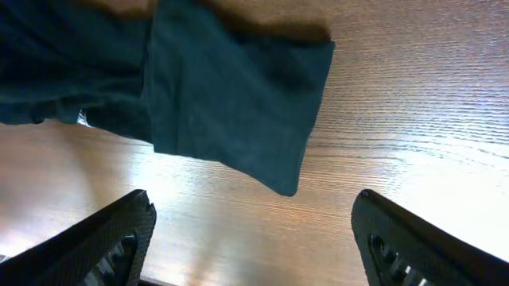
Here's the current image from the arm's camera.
Prompt: If the end effector should aim straight at the black garment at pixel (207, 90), what in-plane move is needed?
Response: 4.2 centimetres to the left, 1.5 centimetres up

Prompt: gripper pushed 20 centimetres where it points... still short of the black garment? Reply YES or NO.
Response: NO

